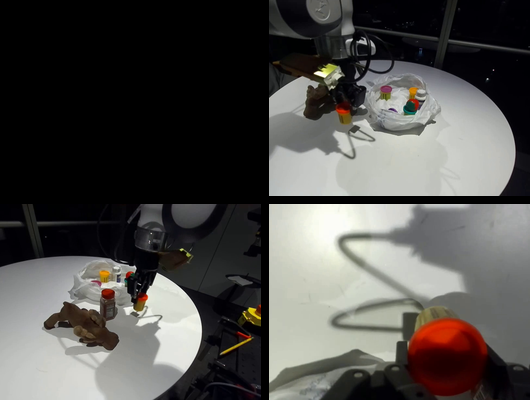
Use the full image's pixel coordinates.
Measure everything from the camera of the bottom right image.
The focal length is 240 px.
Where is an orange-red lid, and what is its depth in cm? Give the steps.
Location: (447, 354)
Edges: (407, 357), (486, 357)
Size in pixels = 486 - 407 = 79 px
Real size ≈ 4.8 cm
Depth = focal length × real size / size in pixels = 240 × 4.8 / 79 = 14.6 cm
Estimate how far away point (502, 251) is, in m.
0.22
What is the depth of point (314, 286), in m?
0.23
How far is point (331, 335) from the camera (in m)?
0.25
